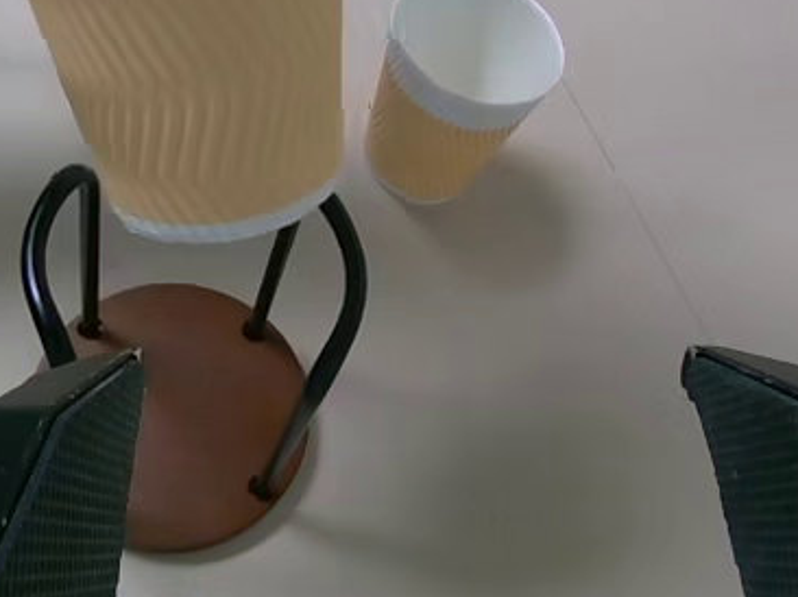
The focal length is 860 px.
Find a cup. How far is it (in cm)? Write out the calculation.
Pixel: (474, 55)
Edges: (388, 32), (509, 136)
Apparent size = √((509 - 388)² + (136 - 32)²) = 160 px
Real size ≈ 6.4 cm
Distance from the camera = focal length · real size / apparent size = 860 · 6.4 / 160 = 34.4 cm
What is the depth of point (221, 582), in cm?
30.4
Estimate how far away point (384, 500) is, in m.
0.331
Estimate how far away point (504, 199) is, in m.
0.410
